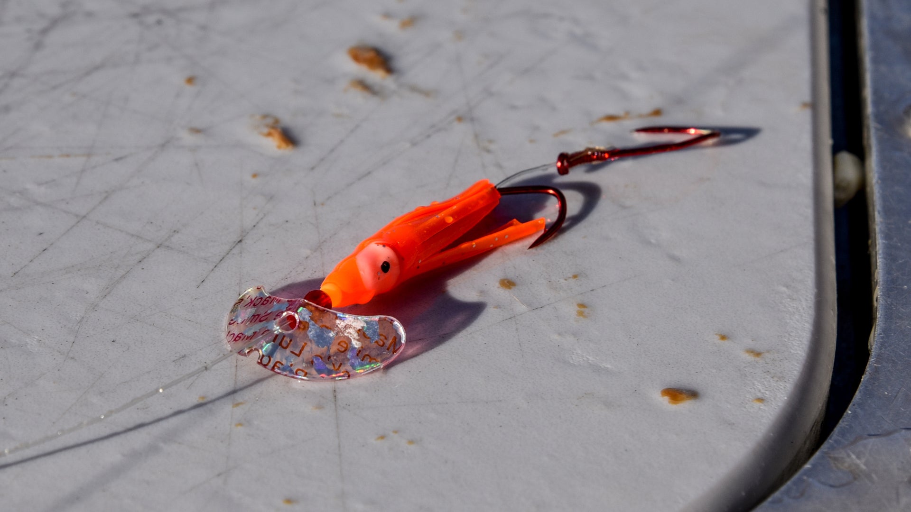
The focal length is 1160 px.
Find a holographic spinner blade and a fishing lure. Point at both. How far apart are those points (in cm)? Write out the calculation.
Holographic spinner blade: pixel (311, 337), depth ≈ 20.7 cm
Fishing lure: pixel (395, 265), depth ≈ 21.4 cm
Gap in the image plane ≈ 1.9 cm
Depth gap = 21.4 - 20.7 = 0.7 cm
Straight-line distance = √(gap in the image plane² + depth gap²) = √(1.9² + 0.7²) = 2.0 cm
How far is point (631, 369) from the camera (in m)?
0.209
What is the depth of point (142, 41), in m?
0.282
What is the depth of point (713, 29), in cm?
28.9
